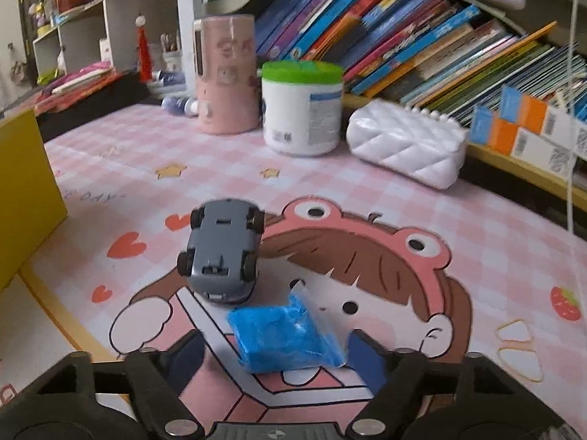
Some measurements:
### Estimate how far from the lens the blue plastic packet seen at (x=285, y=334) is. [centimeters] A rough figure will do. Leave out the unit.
15

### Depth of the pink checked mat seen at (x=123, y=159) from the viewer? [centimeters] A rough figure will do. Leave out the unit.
37

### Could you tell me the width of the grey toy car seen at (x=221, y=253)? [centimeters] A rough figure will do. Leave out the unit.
4

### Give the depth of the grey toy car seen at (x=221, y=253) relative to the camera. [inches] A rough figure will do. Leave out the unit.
7

